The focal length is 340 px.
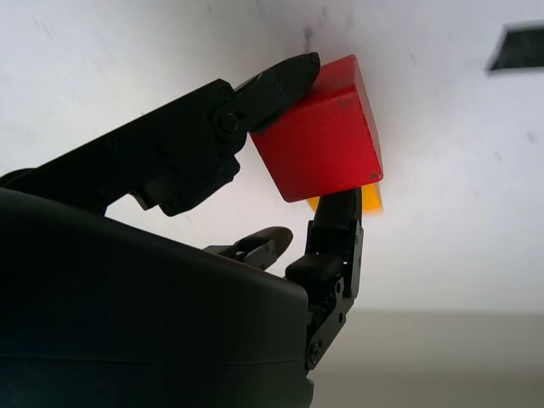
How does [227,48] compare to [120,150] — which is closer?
[120,150]

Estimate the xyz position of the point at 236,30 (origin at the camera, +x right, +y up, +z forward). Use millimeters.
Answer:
(-23, 94, 179)

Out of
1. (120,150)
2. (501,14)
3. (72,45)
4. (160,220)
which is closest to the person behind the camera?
(120,150)

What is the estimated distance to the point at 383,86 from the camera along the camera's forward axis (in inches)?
7.96

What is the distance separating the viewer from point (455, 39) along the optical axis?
0.174m

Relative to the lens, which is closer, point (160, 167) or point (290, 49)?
point (160, 167)

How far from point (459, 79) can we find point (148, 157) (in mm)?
189

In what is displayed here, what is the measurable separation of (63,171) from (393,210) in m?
0.301

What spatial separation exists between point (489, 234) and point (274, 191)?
234 mm

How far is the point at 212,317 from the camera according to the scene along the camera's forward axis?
6.6cm

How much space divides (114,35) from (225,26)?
0.213 ft

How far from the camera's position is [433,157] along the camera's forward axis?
0.835 ft

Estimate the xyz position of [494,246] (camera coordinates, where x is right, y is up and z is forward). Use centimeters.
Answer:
(24.4, -4.8, 37.6)

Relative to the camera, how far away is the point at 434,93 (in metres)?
0.203

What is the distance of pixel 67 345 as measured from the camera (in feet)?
0.157

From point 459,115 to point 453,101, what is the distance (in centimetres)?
1.3

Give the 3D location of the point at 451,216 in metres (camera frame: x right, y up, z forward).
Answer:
(0.169, -0.011, 0.326)

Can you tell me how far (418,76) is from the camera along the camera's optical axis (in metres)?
0.194

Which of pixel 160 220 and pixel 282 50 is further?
pixel 160 220

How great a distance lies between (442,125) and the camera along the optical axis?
226 millimetres

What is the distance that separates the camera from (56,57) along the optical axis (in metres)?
0.202

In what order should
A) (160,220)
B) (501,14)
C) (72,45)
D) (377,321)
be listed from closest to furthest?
1. (501,14)
2. (72,45)
3. (160,220)
4. (377,321)

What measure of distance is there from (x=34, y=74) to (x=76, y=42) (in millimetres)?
46
